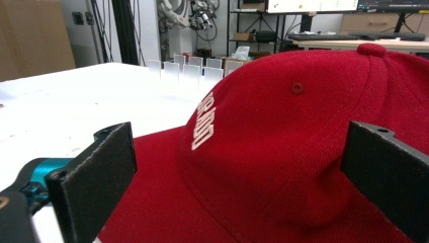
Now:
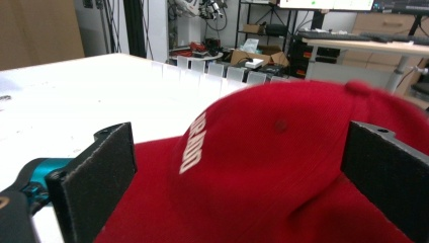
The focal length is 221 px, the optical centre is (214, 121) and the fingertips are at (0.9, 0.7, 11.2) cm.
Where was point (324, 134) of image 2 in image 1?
[344, 92]
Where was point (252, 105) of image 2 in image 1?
[264, 72]
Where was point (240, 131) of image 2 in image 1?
[254, 99]
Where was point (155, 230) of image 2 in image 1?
[169, 213]
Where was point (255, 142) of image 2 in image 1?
[271, 107]
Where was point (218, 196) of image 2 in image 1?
[237, 167]
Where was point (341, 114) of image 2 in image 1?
[359, 72]
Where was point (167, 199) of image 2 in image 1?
[179, 181]
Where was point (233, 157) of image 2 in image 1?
[249, 126]
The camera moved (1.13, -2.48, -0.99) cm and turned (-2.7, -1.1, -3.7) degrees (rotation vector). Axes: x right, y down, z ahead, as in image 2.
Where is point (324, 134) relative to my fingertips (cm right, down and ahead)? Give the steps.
Match in image 1: (344, 92)
Lens distortion: small
With the camera's turn undone = (344, 92) rotated by (2.7, 1.1, 3.7) degrees = (353, 90)
Shift in y = 90 - 134 = -44 px
Pixels from centre = 90 - 121 = -31 px
Depth = (focal length · move down - pixels from centre · move ahead) / shift = (221 · (-2.48) - (-31) · (-0.99)) / (-44) = (-548.08 - 30.69) / (-44) = -578.77 / (-44) = 13.2 cm
Right of the camera = (x - centre x) · depth / focal length = (324 - 214) · 13.2 / 221 = 6.6 cm
Down from the camera = (y - centre y) · depth / focal length = (134 - 121) · 13.2 / 221 = 0.8 cm
From the fingertips = (right, down, depth) - fingertips = (6.6, 0.8, 13.2) - (0.9, 0.7, 11.2) = (5.7, 0.1, 2.0) cm
Between the fingers? no
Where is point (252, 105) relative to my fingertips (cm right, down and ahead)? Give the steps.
Match in image 1: (264, 72)
Lens distortion: small
With the camera's turn undone = (264, 72) rotated by (2.7, 1.1, 3.7) degrees = (273, 64)
Shift in y = 64 - 105 = -41 px
Pixels from centre = 64 - 121 = -57 px
Depth = (focal length · move down - pixels from centre · move ahead) / shift = (221 · (-2.48) - (-57) · (-0.99)) / (-41) = (-548.08 - 56.43) / (-41) = -604.51 / (-41) = 14.7 cm
Right of the camera = (x - centre x) · depth / focal length = (252 - 214) · 14.7 / 221 = 2.5 cm
Down from the camera = (y - centre y) · depth / focal length = (105 - 121) · 14.7 / 221 = -1.1 cm
From the fingertips = (right, down, depth) - fingertips = (2.5, -1.1, 14.7) - (0.9, 0.7, 11.2) = (1.6, -1.8, 3.5) cm
Between the fingers? no
